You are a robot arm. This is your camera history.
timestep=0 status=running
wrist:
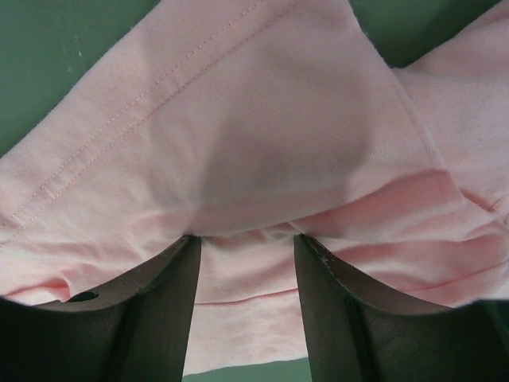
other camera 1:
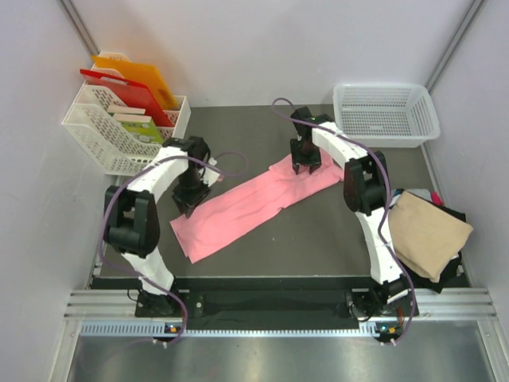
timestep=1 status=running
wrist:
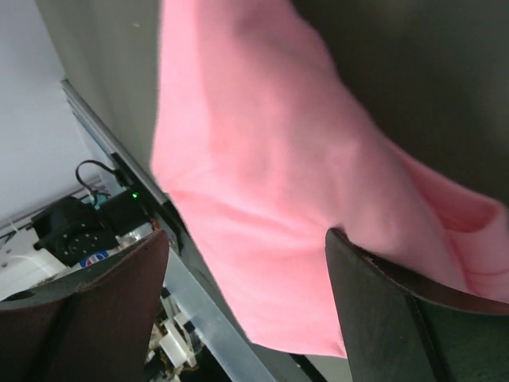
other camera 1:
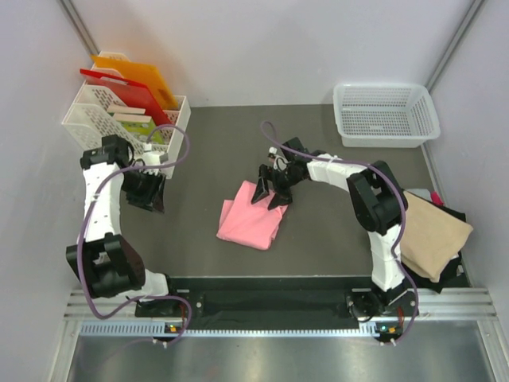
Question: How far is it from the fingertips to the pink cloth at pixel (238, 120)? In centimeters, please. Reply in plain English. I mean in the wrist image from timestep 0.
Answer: 6.1 cm in a straight line.

